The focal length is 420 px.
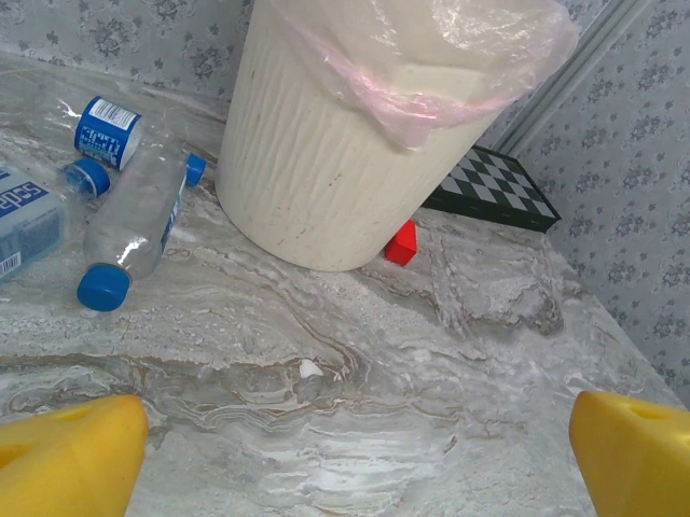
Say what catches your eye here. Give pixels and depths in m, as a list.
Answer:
- black-and-white checkerboard [491, 189]: 0.722 m

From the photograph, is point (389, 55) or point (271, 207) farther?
point (271, 207)

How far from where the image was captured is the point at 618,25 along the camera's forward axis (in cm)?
76.2

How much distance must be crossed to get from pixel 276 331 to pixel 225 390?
7.4 centimetres

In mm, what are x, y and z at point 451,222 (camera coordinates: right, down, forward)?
(158, -58, 665)

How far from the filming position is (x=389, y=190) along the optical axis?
0.376 metres

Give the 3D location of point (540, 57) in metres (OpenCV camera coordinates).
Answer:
(0.138, -0.146, 0.304)

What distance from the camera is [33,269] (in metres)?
0.318

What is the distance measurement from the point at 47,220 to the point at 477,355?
428 mm

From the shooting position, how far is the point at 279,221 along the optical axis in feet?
1.340

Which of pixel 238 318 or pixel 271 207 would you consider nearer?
pixel 238 318

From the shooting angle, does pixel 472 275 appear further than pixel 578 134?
No

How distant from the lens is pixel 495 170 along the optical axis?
2.598 ft

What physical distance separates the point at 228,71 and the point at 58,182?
34.0cm

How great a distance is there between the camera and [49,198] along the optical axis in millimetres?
300

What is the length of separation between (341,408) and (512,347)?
0.872ft

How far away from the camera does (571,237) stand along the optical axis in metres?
0.842

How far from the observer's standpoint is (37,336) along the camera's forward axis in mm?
289
